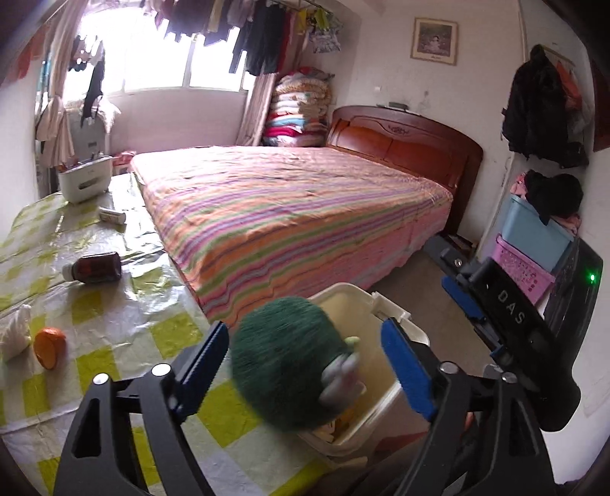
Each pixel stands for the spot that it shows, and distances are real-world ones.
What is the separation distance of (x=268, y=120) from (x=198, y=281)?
2.86 metres

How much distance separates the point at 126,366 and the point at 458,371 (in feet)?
0.92

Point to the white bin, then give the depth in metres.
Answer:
(385, 305), 0.334 metres

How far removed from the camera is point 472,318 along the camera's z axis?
181 mm

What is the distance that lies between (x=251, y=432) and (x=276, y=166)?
3.496 feet

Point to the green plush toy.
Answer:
[284, 362]

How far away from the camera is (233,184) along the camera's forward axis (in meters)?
0.70

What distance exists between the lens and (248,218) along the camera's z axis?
49.9cm

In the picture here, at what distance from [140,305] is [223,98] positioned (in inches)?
117.76

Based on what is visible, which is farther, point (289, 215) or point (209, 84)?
point (209, 84)

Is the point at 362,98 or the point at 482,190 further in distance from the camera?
the point at 362,98

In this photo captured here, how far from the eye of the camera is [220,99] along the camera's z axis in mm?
2266

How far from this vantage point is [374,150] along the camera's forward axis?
2080mm

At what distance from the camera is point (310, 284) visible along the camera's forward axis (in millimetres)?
613

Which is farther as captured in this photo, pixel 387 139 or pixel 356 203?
pixel 387 139

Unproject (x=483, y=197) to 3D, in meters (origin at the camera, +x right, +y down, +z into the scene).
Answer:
(1.568, -0.536, 1.566)

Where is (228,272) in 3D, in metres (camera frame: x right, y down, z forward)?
(-0.135, 0.024, 0.401)

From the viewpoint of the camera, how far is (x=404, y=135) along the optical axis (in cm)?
187.5

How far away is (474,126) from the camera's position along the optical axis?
140.5cm

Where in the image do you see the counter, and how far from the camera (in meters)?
[126,316], 0.227 meters
